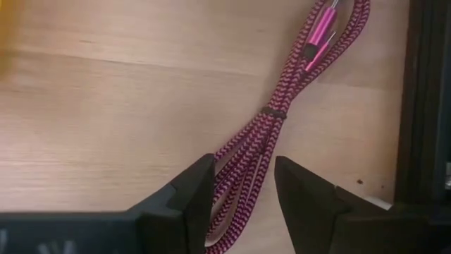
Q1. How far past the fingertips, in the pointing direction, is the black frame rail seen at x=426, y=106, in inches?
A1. 0.4 in from the fingertips.

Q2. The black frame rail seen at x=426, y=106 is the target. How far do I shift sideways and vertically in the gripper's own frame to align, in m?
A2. Move the gripper 0.086 m to the right and 0.026 m up.

